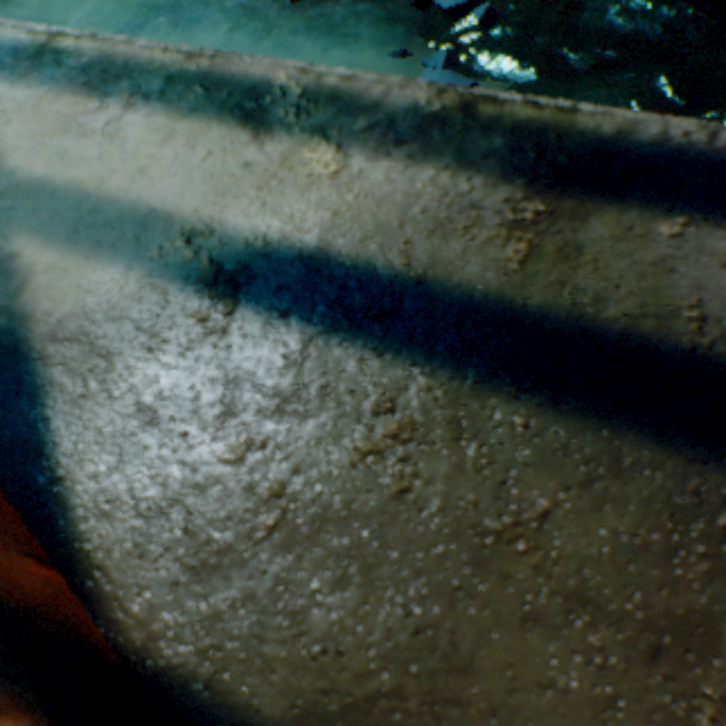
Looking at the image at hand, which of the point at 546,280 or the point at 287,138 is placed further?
the point at 287,138

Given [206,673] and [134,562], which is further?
[134,562]

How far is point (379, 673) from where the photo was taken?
44 cm

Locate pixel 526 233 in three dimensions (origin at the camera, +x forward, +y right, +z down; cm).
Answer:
(61, 13, -11)

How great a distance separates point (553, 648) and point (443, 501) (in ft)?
0.35

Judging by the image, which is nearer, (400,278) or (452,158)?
(400,278)

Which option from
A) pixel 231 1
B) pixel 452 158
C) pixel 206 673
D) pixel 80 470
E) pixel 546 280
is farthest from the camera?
pixel 231 1

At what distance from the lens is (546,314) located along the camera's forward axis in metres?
0.57

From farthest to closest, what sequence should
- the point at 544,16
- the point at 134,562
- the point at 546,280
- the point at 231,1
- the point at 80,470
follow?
the point at 231,1, the point at 544,16, the point at 546,280, the point at 80,470, the point at 134,562

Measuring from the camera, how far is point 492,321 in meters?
0.57

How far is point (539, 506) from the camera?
19.3 inches

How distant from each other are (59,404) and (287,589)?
244mm

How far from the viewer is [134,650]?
450 mm

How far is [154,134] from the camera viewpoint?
2.40ft

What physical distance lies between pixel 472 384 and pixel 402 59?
6.77 feet

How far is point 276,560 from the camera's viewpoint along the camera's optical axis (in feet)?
1.57

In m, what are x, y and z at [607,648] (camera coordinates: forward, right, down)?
(0.44, 0.13, 0.16)

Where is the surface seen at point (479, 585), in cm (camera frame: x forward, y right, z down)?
(46, 7, 14)

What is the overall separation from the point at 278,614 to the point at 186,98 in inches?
21.9

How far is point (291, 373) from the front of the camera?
557mm

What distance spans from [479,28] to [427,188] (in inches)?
75.0

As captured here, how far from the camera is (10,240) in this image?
0.67 m

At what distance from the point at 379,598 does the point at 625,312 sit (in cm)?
28
